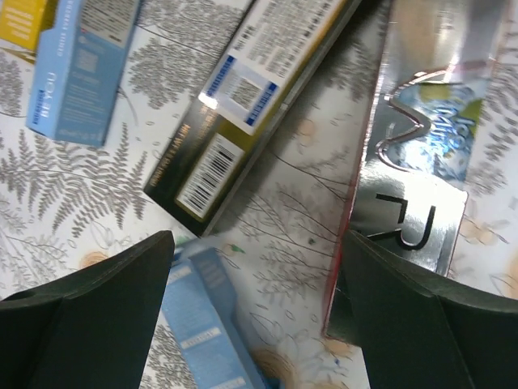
### Once the photo is flipped left to right, which side of the frame holds the pale blue carton located at [83, 50], left or right?
right

### Sweeping your eyes across from the left edge, would the pale blue carton located at [83, 50] be seen before or after the midpoint?
before

